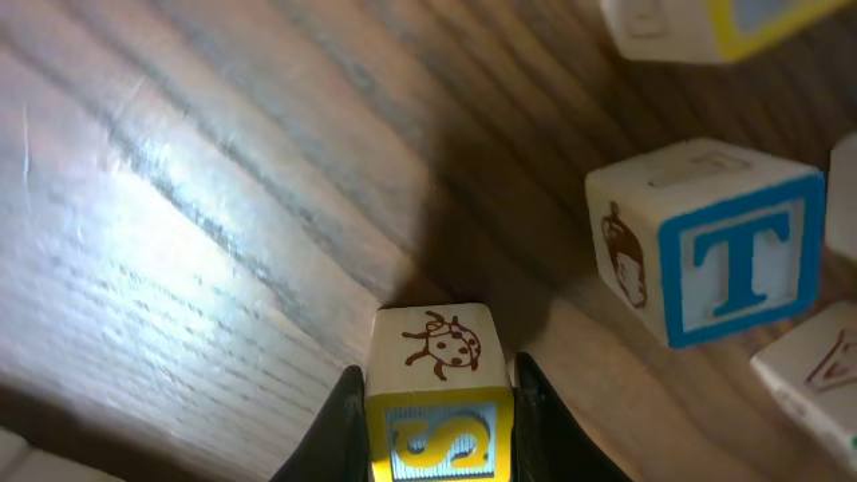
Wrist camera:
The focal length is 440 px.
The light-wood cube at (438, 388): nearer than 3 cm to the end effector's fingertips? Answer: Yep
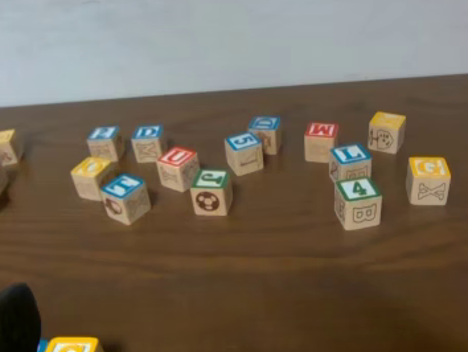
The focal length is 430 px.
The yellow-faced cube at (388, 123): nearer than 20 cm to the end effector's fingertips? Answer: Nope
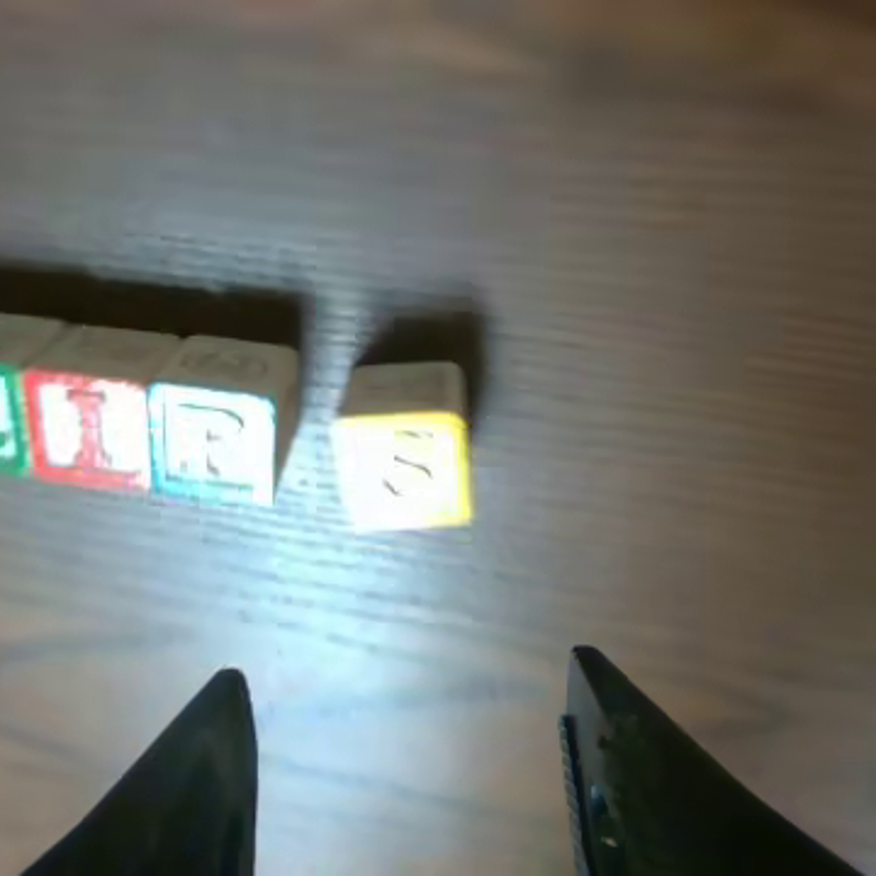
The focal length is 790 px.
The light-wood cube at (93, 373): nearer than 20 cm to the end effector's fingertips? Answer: Yep
